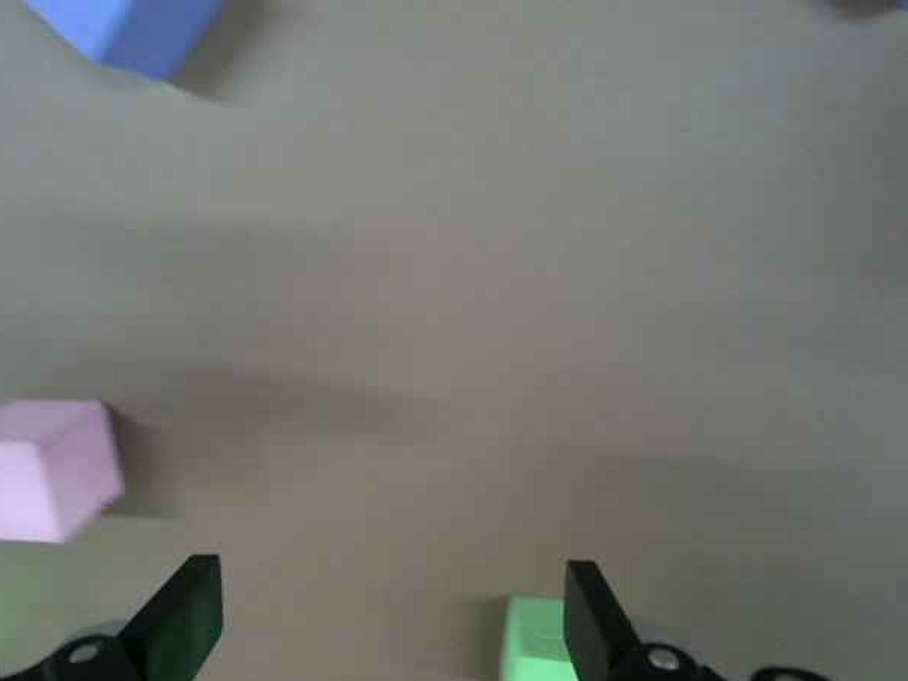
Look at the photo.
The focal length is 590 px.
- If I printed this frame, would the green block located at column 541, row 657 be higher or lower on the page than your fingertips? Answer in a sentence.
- In the frame, the green block located at column 541, row 657 appears lower than the fingertips.
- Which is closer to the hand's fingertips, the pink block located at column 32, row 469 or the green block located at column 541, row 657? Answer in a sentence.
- The green block is nearer.
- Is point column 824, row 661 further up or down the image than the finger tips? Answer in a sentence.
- In the image, point column 824, row 661 appears further down.
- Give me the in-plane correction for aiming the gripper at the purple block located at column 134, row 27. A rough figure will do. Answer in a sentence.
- Move 0.12 m left and 0.20 m up.
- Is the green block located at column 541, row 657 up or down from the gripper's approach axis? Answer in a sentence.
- Shift down.
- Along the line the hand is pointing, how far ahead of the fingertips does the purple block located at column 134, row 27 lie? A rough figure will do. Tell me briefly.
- Close to 0.10 m.
